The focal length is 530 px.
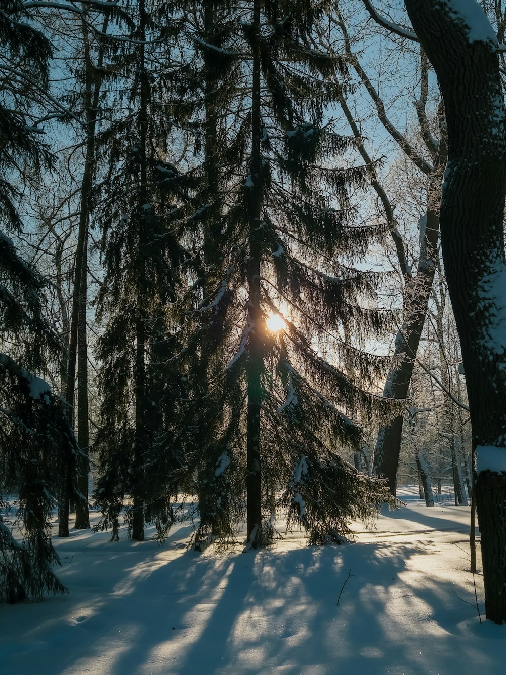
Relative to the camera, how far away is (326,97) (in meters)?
8.41

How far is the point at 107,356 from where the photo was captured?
11422 millimetres

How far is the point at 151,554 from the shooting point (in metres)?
8.28

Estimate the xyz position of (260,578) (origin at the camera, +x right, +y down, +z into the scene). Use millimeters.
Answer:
(82, 2691, 5891)

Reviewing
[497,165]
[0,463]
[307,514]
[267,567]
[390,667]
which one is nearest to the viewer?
[390,667]

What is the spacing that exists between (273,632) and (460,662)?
4.59 feet

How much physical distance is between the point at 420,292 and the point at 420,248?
8.19 ft

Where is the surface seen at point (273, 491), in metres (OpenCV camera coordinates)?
(0.33, 2.39, 8.20)

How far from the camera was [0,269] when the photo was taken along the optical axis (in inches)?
205

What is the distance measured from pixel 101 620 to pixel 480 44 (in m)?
5.59

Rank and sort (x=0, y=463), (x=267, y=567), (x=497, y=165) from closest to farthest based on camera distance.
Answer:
(x=497, y=165) < (x=0, y=463) < (x=267, y=567)

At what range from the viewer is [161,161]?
37.3 feet

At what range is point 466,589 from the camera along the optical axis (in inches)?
192

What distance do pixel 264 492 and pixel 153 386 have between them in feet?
14.3

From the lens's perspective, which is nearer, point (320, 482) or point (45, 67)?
point (45, 67)

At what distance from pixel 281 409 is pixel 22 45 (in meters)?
5.36

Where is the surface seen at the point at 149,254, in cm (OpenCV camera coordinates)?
(-189, -150, 957)

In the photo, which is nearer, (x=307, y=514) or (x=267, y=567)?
(x=267, y=567)

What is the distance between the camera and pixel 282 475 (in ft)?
26.8

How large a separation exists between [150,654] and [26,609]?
169 cm

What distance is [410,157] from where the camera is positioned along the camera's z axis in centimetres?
1255

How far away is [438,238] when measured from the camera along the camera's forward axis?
41.2ft
